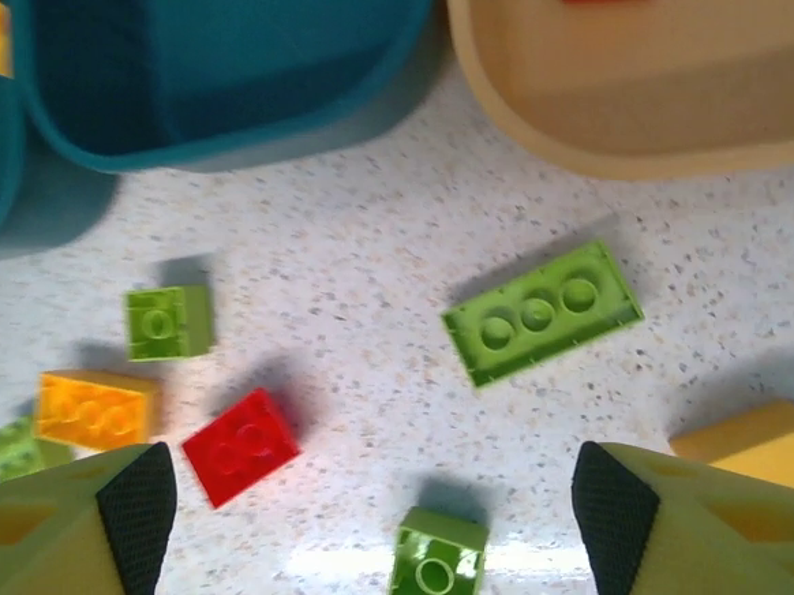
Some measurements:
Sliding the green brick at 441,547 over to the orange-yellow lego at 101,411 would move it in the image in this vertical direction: up.
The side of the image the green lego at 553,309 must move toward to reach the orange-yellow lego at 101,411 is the left.
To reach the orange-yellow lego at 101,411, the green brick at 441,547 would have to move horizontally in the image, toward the left.
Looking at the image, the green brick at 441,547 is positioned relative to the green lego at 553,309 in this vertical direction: down.
